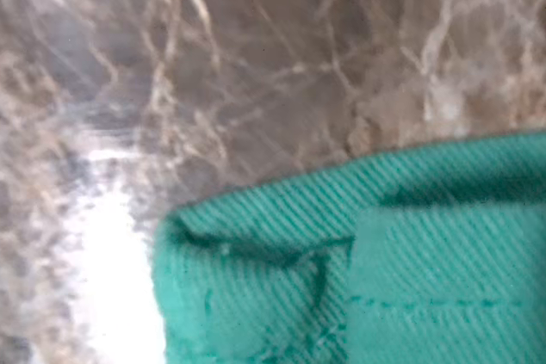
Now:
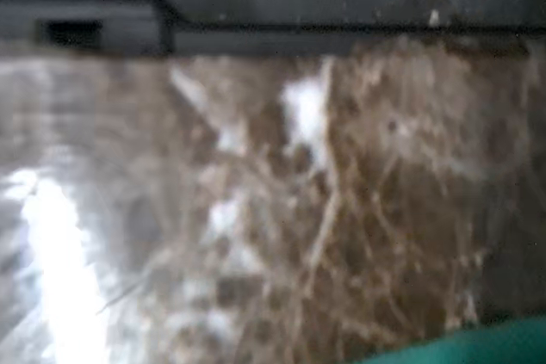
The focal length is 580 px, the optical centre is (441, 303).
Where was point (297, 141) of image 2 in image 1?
out of view
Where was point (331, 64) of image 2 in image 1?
out of view
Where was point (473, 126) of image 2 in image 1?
out of view
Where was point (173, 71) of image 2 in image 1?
out of view
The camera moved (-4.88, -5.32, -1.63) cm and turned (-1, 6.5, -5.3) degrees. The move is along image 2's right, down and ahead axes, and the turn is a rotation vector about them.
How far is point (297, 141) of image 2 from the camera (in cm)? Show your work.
In image 1: out of view, so can't triangulate
Depth by eye ≈ 8.6 cm
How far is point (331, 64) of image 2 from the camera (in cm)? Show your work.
In image 1: out of view, so can't triangulate
Depth by eye ≈ 8.4 cm
